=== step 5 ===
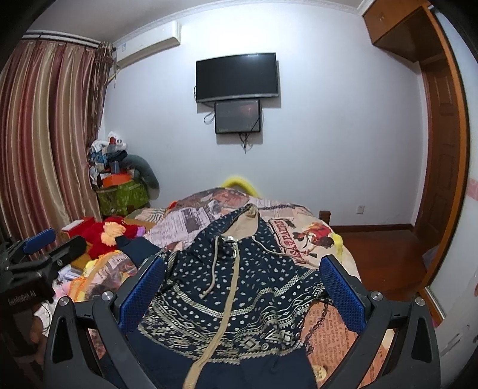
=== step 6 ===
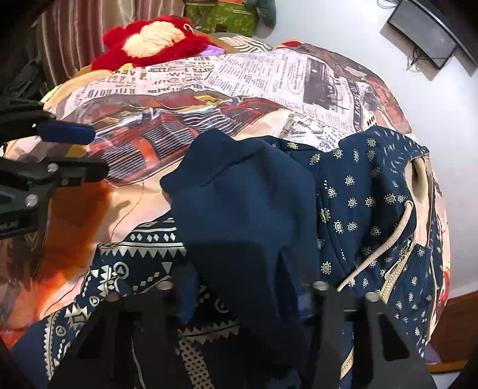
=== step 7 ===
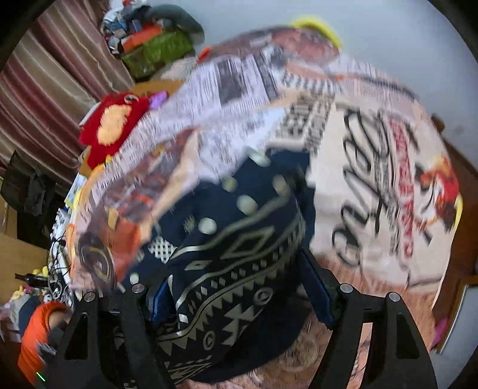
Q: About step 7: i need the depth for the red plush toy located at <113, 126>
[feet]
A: About 1.4 ft.
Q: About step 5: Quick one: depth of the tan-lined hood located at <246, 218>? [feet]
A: It's about 2.3 ft away.
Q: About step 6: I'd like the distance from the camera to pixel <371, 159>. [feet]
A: It's 0.5 ft away.
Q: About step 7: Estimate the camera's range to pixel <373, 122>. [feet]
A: The camera is 0.8 ft from pixel <373, 122>.
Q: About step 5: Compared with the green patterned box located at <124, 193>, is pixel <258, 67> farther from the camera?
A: no
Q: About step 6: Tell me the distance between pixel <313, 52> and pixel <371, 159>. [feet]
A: That's roughly 1.3 ft.
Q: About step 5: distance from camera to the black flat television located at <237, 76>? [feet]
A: Roughly 4.4 ft.
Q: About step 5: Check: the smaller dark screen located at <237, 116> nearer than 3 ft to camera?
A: no
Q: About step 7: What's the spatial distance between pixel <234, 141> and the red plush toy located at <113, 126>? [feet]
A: Straight line: 1.4 ft.
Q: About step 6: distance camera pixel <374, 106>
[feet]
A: 1.0 ft from the camera.
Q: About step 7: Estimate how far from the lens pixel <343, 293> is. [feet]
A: Roughly 0.2 ft from the viewpoint.
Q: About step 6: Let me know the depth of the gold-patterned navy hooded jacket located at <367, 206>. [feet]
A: Looks like 0.5 ft.
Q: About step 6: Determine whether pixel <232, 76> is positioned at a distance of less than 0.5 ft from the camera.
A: no
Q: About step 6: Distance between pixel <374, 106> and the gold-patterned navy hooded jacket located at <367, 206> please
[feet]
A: Best guess: 1.1 ft.
